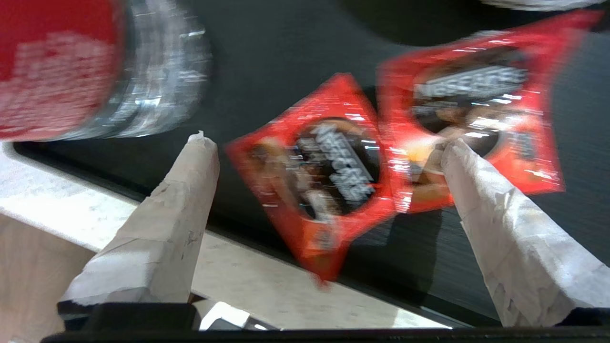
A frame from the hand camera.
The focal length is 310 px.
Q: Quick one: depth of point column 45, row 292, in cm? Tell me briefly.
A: The estimated depth of point column 45, row 292 from the camera is 118.7 cm.
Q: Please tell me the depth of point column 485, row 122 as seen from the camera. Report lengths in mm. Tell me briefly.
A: In camera coordinates, point column 485, row 122 has a depth of 117 mm.
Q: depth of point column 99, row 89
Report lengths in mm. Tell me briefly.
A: The range from the camera to point column 99, row 89 is 82 mm.
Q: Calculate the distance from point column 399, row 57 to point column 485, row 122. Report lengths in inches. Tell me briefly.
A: Between point column 399, row 57 and point column 485, row 122, the distance is 1.6 in.
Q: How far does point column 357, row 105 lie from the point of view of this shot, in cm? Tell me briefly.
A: Point column 357, row 105 is at a depth of 12.1 cm.
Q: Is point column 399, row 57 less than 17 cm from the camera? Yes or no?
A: Yes.
